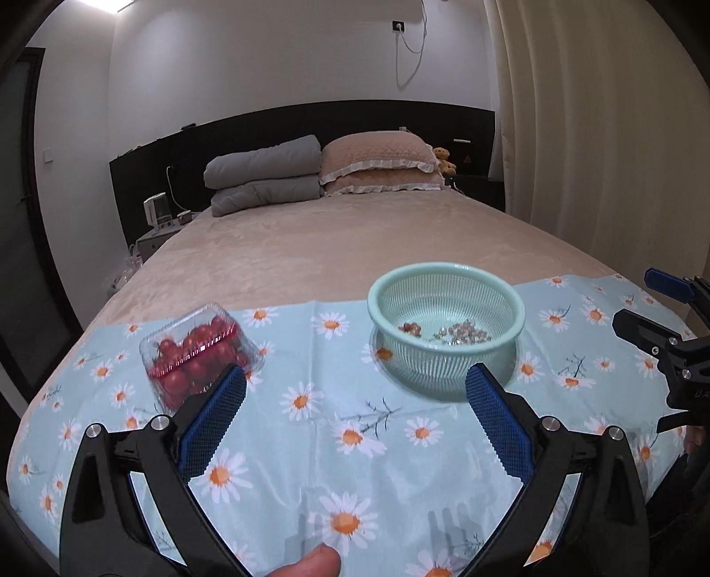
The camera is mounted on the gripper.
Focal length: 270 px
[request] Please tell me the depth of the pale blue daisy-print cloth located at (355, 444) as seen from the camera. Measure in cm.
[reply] 24.6 centimetres
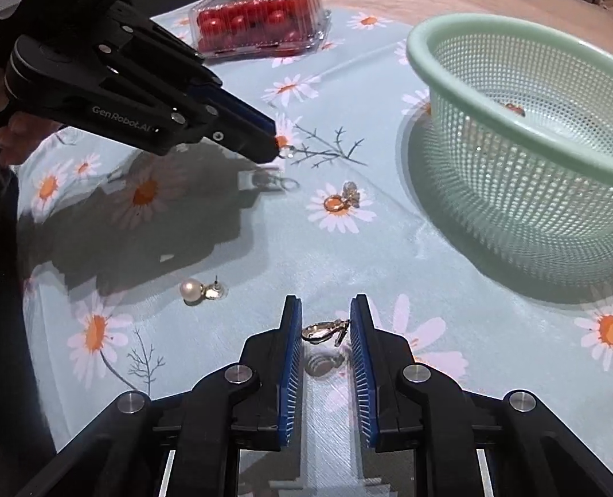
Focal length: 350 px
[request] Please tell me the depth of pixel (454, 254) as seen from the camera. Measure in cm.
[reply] 17.7 centimetres
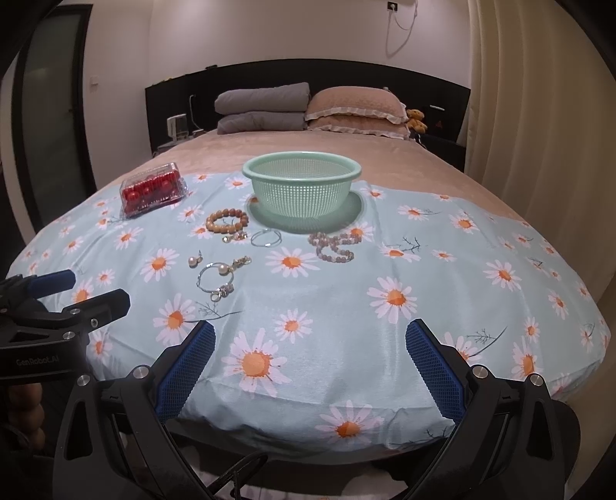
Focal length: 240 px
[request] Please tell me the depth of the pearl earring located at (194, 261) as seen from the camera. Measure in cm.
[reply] 28.3 centimetres
